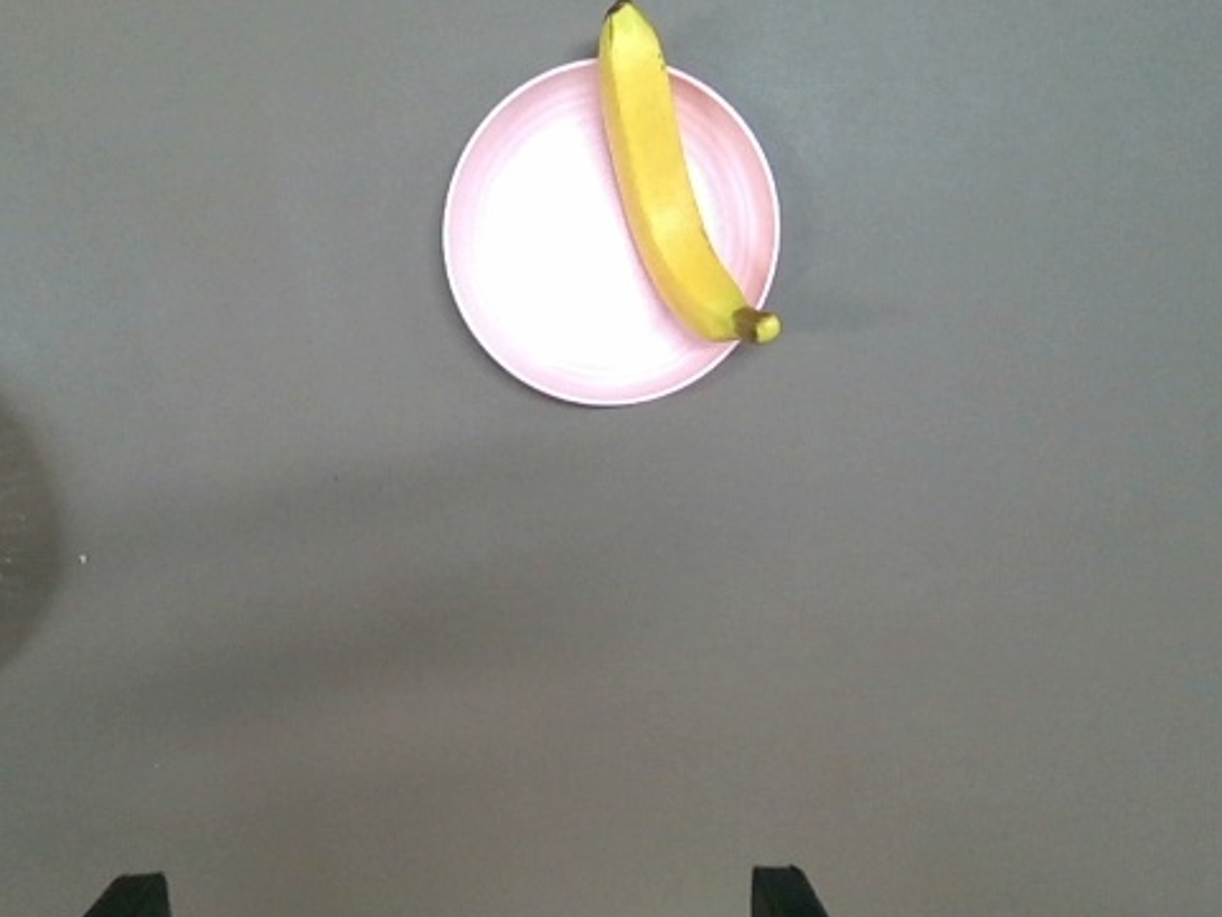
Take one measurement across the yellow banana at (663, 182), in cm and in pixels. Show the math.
Real size ≈ 17.4 cm
Opposite edges: (601, 34), (730, 338)
Apparent size = √((730 − 601)² + (338 − 34)²) = 330 px
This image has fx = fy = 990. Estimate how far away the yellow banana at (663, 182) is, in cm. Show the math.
Depth = focal length × real size / apparent size = 990 × 17.4 / 330 = 52.2 cm
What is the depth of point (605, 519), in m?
0.63
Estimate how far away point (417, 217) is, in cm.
59.4
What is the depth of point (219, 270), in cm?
60.5
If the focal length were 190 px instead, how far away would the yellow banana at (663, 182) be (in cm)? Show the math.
Depth = focal length × real size / apparent size = 190 × 17.4 / 330 = 10.0 cm
